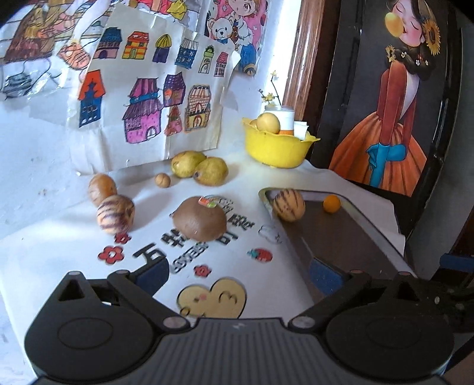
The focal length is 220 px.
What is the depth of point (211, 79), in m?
0.420
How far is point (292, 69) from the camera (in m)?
0.570
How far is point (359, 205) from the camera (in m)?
0.466
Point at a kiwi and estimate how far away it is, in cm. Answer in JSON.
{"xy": [199, 221], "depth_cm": 24.6}
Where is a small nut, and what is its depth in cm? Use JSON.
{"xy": [162, 179], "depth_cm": 36.0}
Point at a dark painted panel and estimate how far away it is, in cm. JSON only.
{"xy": [394, 97], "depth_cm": 70.8}
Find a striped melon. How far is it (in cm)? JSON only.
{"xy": [288, 205], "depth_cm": 32.2}
